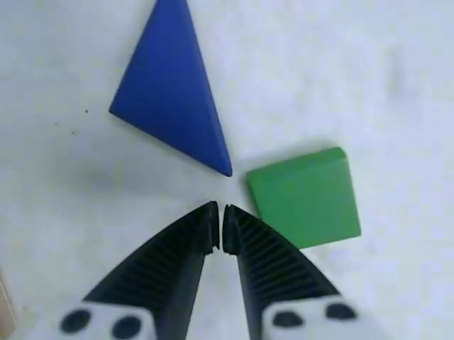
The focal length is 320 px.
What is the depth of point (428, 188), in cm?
11.9
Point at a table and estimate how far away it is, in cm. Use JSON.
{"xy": [369, 64], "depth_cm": 10.3}
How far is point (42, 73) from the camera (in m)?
0.110
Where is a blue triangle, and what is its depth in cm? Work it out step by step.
Position in the image: (171, 93)
Opposite edges: (109, 111), (208, 84)
Span in the image = √((208 − 109)² + (111 − 84)²) = 103 px
Real span ≈ 3.5 cm
Depth = focal length × real span ÷ span in the image = 320 × 3.5 ÷ 103 = 10.9 cm
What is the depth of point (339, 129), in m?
0.112
